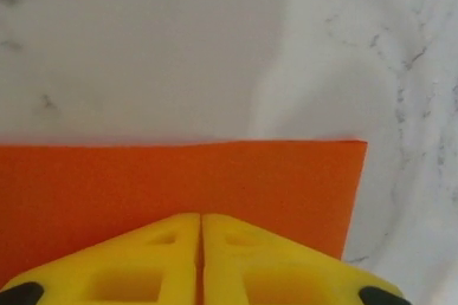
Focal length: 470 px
Gripper-to-orange paper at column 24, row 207 alignment offset, please. 27 millimeters to the left, 24 millimeters up
Find the distance between the orange paper and the camera. 69 millimeters
